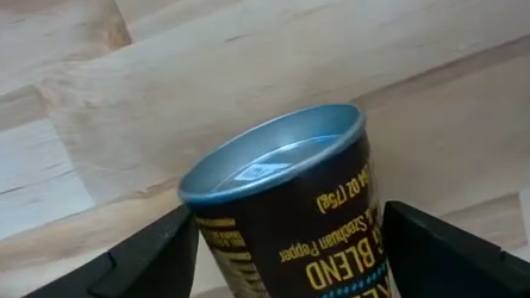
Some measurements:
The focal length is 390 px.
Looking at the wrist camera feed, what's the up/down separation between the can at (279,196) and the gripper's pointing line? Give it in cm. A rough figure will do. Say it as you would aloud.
Up: two centimetres.
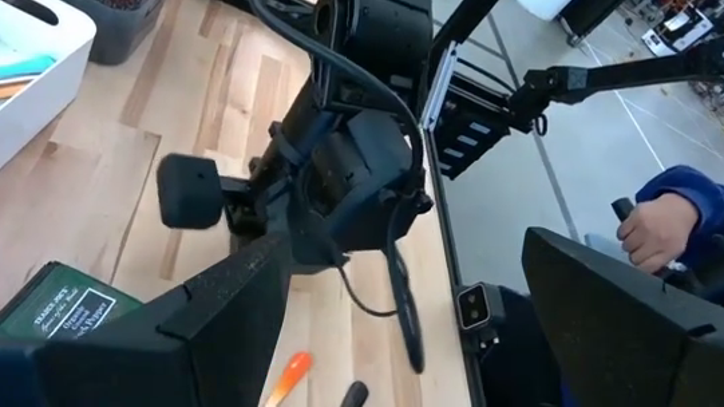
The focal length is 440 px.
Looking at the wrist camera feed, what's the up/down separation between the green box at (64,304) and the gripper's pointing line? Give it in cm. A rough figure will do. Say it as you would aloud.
Down: thirteen centimetres.
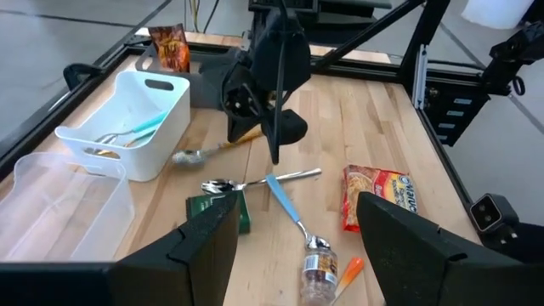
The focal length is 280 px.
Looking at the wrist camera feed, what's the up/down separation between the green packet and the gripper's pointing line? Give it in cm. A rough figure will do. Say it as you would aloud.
Down: fourteen centimetres.
